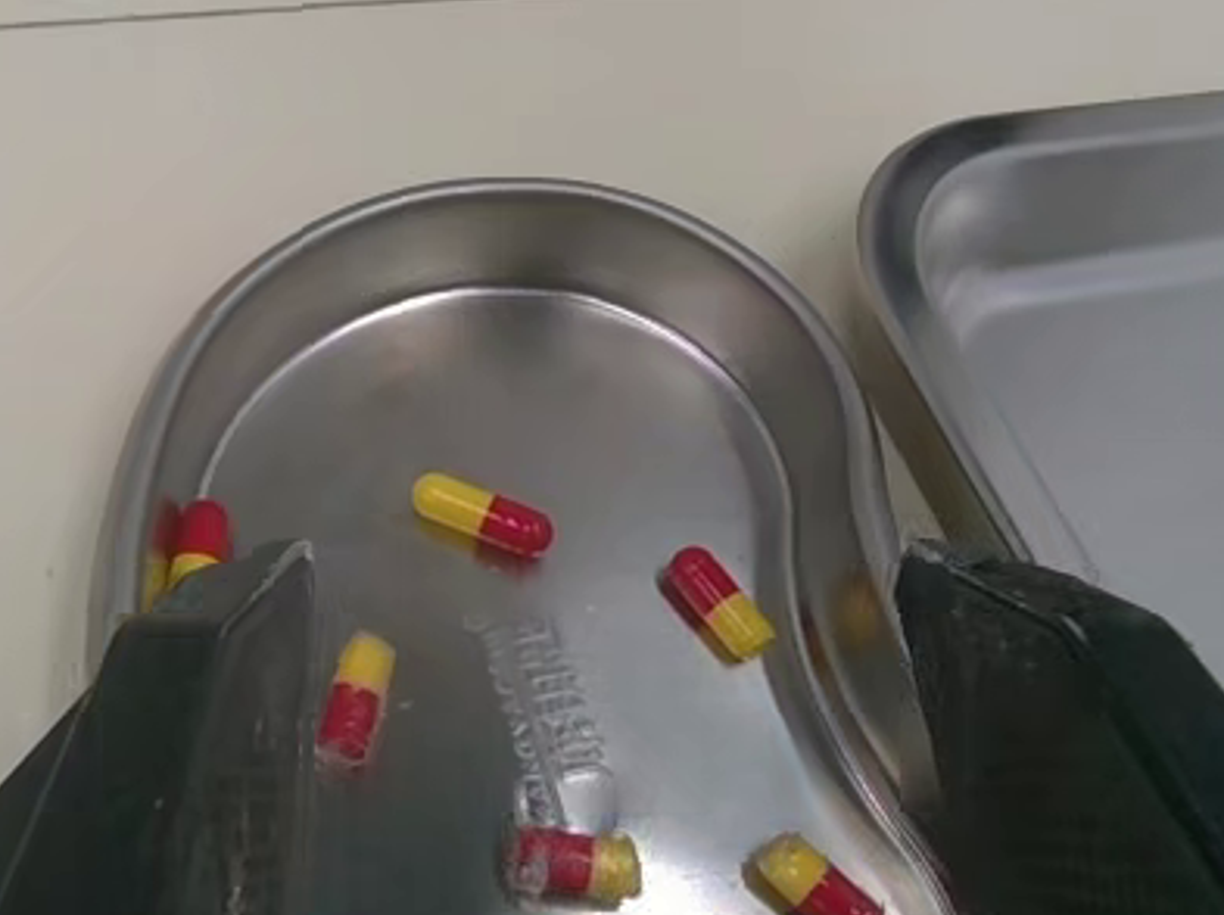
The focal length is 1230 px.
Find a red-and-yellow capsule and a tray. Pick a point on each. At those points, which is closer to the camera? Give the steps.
Red-and-yellow capsule: pixel (699, 580), depth ≈ 18.8 cm
Tray: pixel (568, 347), depth ≈ 21.3 cm
Comparison: 18.8 < 21.3
Answer: red-and-yellow capsule
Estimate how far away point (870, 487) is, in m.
0.18
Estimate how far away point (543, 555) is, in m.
0.19
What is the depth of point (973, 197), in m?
0.23
